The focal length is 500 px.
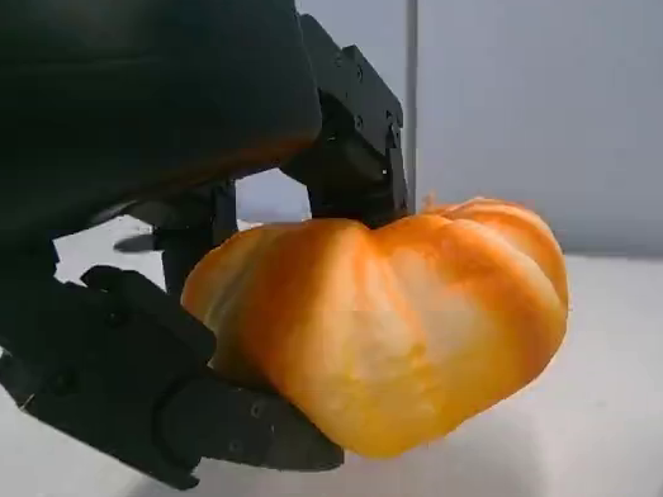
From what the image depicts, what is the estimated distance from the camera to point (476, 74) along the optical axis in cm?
39.8

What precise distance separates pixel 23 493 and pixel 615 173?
0.432 meters

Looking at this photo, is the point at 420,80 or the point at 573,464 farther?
the point at 420,80

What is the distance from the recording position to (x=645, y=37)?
0.351 metres

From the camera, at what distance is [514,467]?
0.644ft

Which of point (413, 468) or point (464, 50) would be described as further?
point (464, 50)

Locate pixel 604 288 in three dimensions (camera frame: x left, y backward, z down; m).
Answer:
(-0.196, -0.357, 0.029)

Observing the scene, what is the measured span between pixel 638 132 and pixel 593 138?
3.0 cm

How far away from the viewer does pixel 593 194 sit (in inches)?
16.04

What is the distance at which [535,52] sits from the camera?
37.9 centimetres

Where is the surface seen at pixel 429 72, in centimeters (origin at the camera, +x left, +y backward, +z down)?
(-7.9, -41.1, -14.2)

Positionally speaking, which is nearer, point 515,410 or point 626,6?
point 515,410

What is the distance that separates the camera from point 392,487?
0.191 m

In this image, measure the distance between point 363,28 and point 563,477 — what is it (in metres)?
0.357

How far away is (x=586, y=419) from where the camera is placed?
223 millimetres

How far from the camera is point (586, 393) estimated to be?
0.241m

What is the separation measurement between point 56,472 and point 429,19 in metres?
0.384

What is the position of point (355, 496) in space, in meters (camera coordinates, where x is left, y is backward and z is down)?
(-0.009, -0.187, 0.096)

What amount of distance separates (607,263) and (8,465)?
1.381 feet

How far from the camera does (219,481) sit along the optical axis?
19.6 cm

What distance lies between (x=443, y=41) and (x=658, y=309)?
9.86 inches
